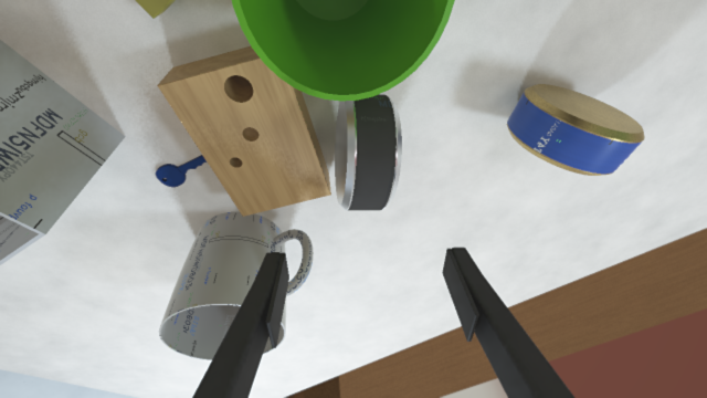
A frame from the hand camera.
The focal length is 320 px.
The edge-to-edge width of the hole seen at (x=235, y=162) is 9 millimetres.
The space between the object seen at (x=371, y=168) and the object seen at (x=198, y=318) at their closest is 55 millimetres.
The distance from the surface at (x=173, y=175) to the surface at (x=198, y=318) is 141 millimetres.
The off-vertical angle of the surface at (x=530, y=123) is 10 degrees.
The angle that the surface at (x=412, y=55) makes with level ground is 80 degrees.
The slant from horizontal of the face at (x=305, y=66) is 81 degrees.
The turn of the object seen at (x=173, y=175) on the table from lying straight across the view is 24 degrees.
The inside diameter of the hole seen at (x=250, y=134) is 11 millimetres.
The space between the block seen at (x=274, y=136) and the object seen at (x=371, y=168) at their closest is 6 millimetres.
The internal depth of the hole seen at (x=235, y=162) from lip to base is 11 millimetres.
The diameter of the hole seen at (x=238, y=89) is 18 millimetres.
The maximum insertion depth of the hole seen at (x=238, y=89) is 28 millimetres.
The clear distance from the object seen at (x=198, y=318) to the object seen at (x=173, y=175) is 46 millimetres.
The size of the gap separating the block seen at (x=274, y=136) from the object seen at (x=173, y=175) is 10 millimetres.
